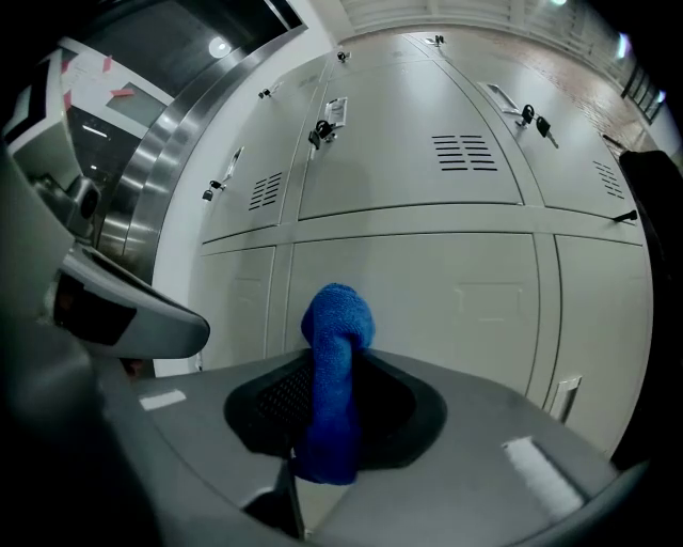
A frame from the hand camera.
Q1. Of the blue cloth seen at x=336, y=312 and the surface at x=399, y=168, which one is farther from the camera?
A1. surface at x=399, y=168

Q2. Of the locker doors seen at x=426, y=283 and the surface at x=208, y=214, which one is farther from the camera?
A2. surface at x=208, y=214

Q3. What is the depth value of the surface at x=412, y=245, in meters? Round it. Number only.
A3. 0.14

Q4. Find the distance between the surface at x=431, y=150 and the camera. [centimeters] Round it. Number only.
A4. 15

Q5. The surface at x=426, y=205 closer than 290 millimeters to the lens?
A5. yes

